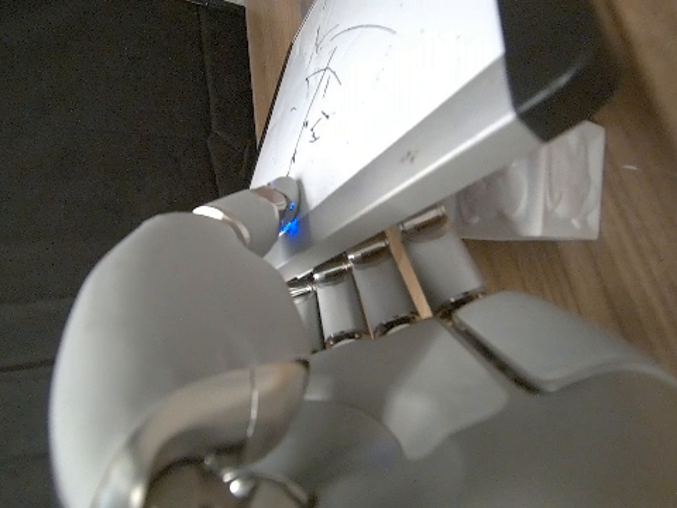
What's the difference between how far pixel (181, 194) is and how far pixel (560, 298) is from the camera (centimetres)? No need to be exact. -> about 36 cm
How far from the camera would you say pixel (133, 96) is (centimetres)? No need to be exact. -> about 58 cm
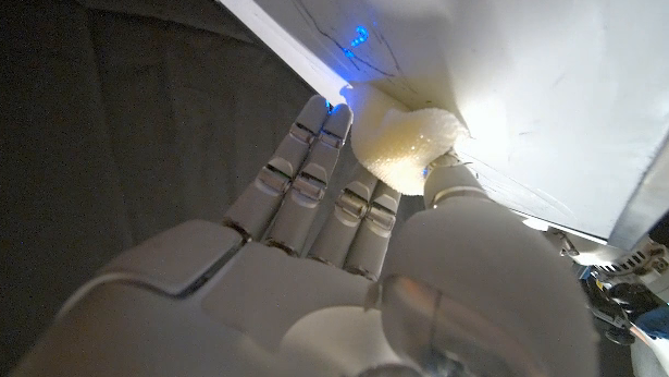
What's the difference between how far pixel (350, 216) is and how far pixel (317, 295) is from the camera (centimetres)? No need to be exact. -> about 5 cm
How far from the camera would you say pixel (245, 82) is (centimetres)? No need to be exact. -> about 49 cm
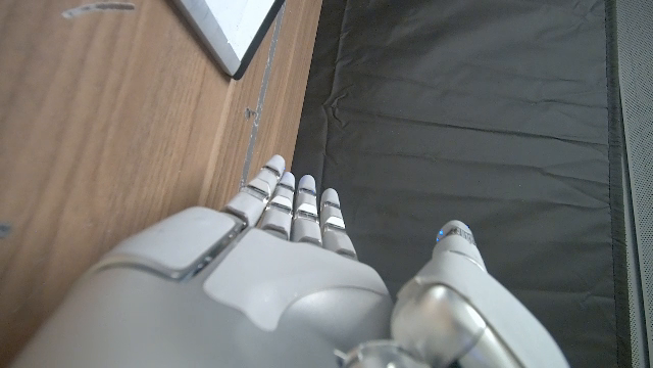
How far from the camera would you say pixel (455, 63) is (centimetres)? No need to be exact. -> about 63 cm
